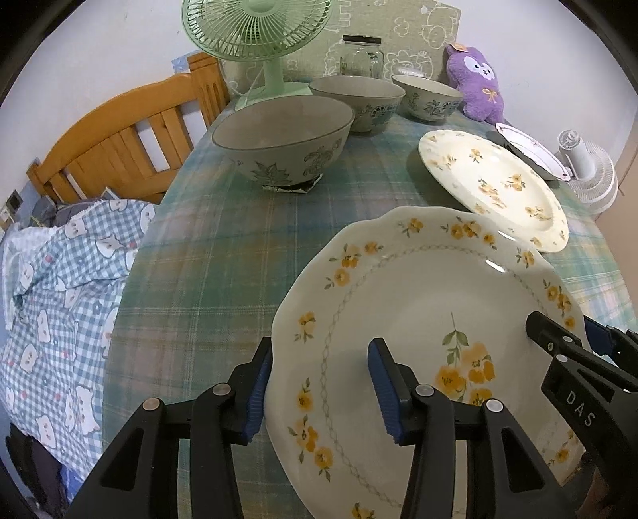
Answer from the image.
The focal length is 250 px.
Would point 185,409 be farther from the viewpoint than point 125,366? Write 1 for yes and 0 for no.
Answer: 0
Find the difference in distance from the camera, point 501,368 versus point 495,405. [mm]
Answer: 59
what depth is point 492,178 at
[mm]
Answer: 239
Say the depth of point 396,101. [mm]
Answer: 230
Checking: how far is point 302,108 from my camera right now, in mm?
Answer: 212
